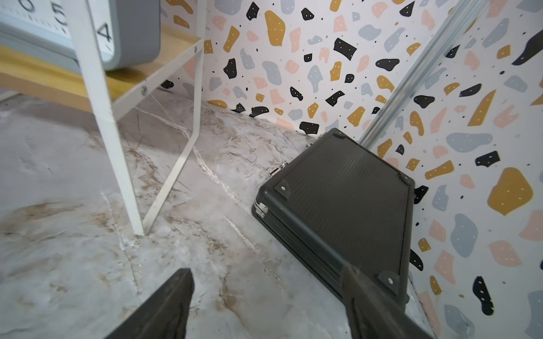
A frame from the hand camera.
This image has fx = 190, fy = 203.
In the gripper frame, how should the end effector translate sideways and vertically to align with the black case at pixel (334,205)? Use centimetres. 9.3cm to the right, 7.6cm down
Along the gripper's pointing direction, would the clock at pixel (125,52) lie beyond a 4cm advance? yep
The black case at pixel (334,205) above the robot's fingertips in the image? yep
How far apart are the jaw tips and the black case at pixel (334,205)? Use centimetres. about 19.8cm
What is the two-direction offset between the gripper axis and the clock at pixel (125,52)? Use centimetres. 9.6cm to the left, 9.6cm up
